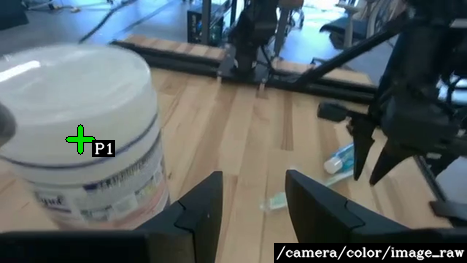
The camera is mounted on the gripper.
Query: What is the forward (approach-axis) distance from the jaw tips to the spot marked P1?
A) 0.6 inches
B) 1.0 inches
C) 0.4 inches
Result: B
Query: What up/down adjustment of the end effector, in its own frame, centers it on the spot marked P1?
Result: up by 0.3 inches
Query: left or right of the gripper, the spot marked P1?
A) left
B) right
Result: A
